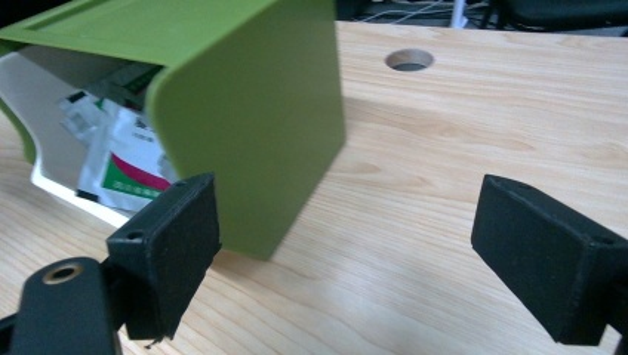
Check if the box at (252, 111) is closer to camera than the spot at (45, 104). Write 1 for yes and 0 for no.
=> 1
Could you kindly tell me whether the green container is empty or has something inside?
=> The green container has some packets inside.
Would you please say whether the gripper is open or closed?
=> The gripper is open.
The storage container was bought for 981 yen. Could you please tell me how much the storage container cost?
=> 981 yen
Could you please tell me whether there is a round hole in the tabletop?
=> Yes, there is a round hole in the tabletop.
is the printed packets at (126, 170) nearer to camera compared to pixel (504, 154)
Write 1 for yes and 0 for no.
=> 1
